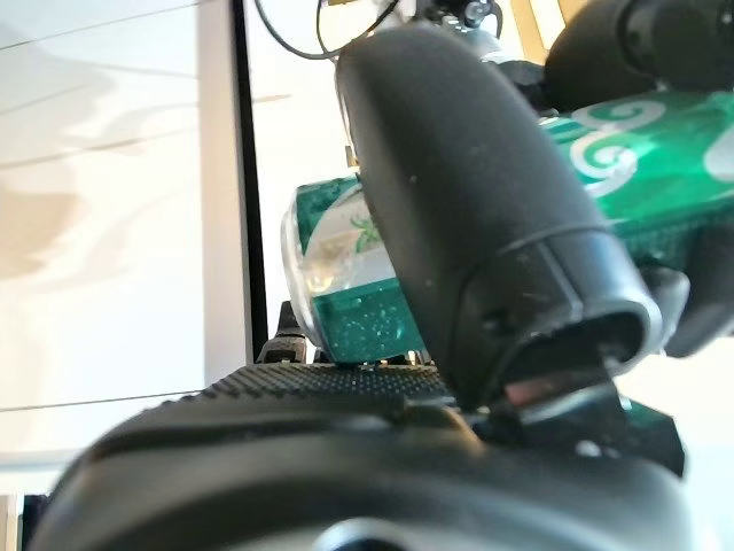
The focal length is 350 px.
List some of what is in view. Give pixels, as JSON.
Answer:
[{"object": "can", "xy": [345, 264]}]

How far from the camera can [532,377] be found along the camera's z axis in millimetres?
55
